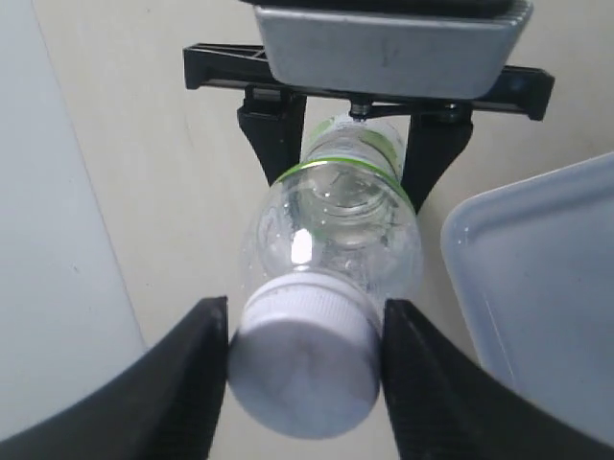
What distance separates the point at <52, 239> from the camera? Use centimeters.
approx. 50.2 cm
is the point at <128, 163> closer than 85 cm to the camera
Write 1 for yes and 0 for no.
1
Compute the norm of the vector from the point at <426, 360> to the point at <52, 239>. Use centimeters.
approx. 50.6 cm
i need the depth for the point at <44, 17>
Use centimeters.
approx. 50.6 cm
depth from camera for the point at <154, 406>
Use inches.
approx. 2.7 in
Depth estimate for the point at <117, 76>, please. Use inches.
approx. 18.3 in
